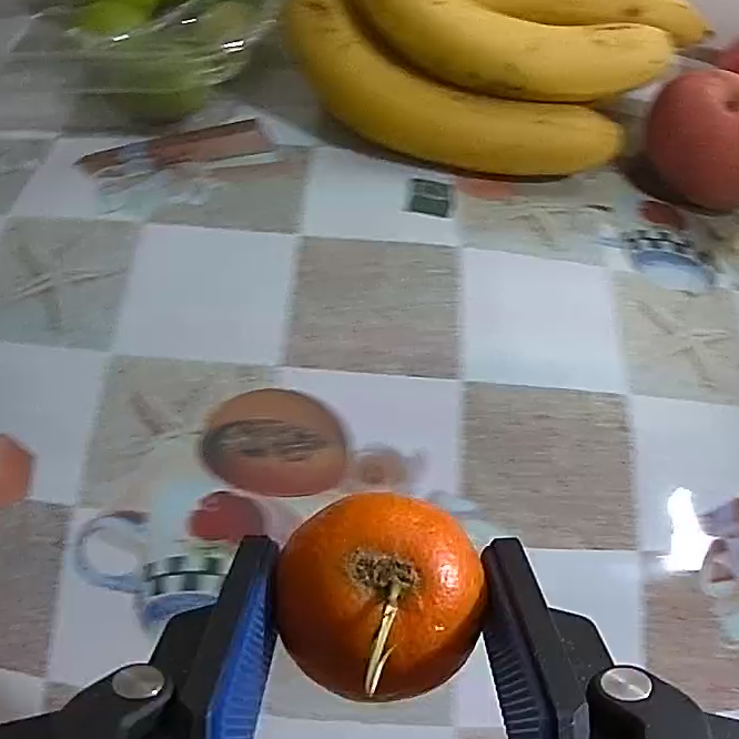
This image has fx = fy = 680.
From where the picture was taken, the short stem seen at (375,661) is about 9.5cm away.
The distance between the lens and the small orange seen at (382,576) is 10.0cm.
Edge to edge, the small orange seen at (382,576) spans 3.3cm.
